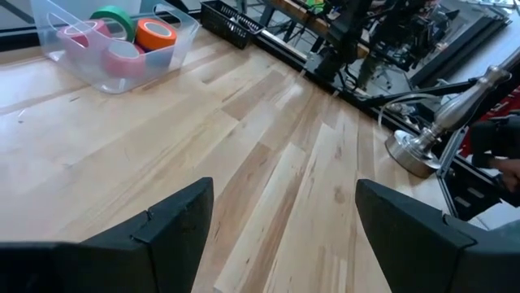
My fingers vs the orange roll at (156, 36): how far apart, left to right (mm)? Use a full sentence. The side offset from the fingertips to the orange roll at (156, 36) works out to 178 mm to the left.
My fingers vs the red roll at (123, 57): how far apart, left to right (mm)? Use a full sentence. The side offset from the fingertips to the red roll at (123, 57) works out to 184 mm to the left.
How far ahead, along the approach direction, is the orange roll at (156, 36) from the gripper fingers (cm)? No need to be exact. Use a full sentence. The approach depth from the fingertips to the orange roll at (156, 36) is about 35 cm.
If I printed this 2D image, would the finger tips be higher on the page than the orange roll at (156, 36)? No.
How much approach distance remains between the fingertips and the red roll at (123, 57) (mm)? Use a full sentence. The forward distance from the fingertips along the approach axis to the red roll at (123, 57) is 250 mm.
